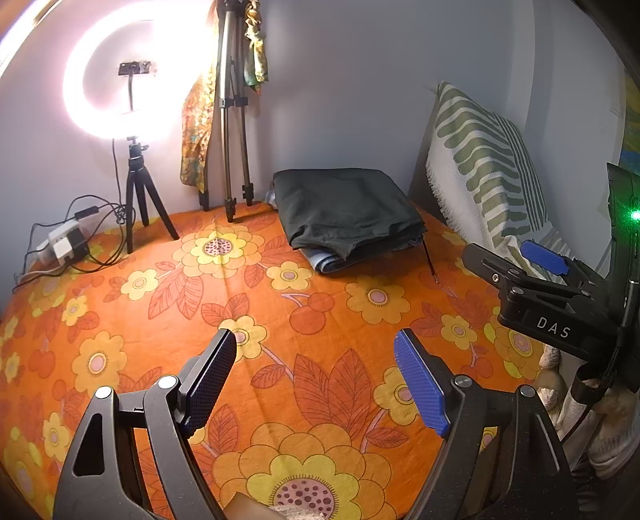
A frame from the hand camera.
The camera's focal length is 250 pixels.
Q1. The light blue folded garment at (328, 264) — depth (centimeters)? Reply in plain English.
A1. From where the picture was taken, the light blue folded garment at (328, 264) is about 36.9 centimeters away.

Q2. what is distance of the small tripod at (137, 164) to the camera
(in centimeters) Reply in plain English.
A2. The distance from the camera to the small tripod at (137, 164) is 31.6 centimeters.

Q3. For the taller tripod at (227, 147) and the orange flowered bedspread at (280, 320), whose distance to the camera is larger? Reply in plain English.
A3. Depth comparison of the taller tripod at (227, 147) and the orange flowered bedspread at (280, 320): the farther is the taller tripod.

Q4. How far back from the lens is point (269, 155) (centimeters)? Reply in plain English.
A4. Seen from the camera, point (269, 155) lies at a depth of 51.9 centimeters.

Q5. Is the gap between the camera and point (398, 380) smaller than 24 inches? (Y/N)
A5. Y

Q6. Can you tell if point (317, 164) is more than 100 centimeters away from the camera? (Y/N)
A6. N

